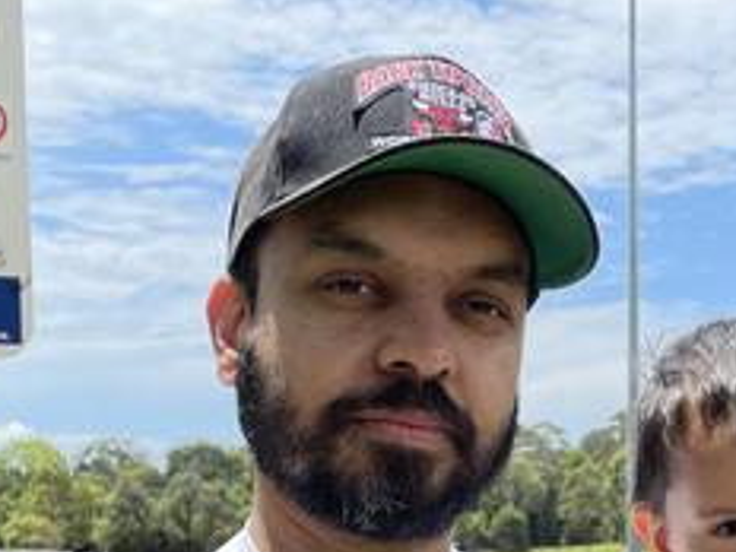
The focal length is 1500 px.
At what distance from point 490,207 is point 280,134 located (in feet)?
0.86

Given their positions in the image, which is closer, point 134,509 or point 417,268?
point 417,268

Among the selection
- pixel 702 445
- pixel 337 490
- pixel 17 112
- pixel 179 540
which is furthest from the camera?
pixel 179 540

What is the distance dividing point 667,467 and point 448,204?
2.23 feet

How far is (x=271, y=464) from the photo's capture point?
1736 mm

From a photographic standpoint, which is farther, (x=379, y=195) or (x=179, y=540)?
(x=179, y=540)

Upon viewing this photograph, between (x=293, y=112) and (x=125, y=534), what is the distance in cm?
6483

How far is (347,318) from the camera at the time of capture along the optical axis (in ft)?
5.65

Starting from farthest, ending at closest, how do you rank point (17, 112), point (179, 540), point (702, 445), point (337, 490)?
point (179, 540) → point (17, 112) → point (702, 445) → point (337, 490)

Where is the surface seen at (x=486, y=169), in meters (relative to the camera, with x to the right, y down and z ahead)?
(0.14, -0.12, 1.76)

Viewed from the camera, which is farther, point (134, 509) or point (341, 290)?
point (134, 509)

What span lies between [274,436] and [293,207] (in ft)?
0.86

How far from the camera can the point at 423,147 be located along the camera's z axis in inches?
66.7

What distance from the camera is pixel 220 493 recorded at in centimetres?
5475

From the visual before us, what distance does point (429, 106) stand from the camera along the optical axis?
1.74 m

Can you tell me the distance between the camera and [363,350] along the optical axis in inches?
67.5

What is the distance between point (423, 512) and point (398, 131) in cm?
44

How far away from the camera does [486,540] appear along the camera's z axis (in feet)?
119

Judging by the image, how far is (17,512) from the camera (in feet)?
235

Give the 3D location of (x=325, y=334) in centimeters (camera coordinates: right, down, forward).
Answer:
(-5, 7, 172)

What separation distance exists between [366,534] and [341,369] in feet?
0.63

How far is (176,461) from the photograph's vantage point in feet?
211

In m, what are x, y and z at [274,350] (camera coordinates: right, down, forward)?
(-0.11, 0.09, 1.74)
